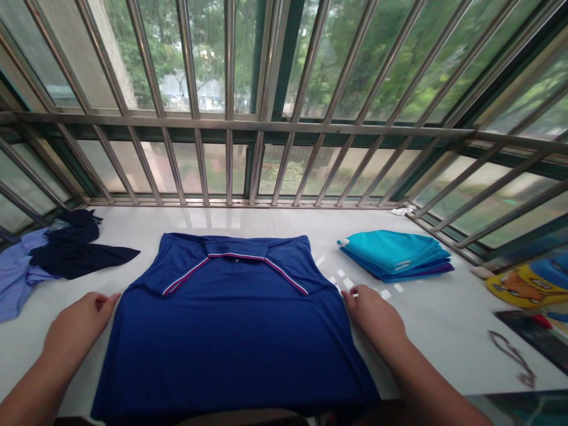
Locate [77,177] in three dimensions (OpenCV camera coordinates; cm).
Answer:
(-82.3, -19.0, 57.1)

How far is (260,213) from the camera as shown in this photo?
2.672ft

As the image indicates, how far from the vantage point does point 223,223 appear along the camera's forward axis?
0.83 metres

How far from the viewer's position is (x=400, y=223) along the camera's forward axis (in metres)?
0.91

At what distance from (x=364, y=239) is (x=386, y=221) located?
0.30m

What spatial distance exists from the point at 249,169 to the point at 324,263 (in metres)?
0.54

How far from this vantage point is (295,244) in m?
0.66

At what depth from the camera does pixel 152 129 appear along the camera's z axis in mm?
519

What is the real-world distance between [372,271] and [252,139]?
25.98 inches

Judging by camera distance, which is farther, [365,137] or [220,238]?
[365,137]

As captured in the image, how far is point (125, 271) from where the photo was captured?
0.44 metres

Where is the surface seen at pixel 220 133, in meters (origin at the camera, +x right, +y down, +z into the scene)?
(-0.209, -0.348, 0.565)

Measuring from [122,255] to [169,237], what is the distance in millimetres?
149

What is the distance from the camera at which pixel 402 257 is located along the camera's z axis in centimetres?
59.4

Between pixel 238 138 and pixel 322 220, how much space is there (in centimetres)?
54.9

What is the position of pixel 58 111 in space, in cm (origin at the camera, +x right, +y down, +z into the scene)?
(-63.5, -38.3, 38.0)

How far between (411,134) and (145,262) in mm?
994

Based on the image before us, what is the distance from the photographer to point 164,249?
1.734 ft

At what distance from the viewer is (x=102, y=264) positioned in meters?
0.45
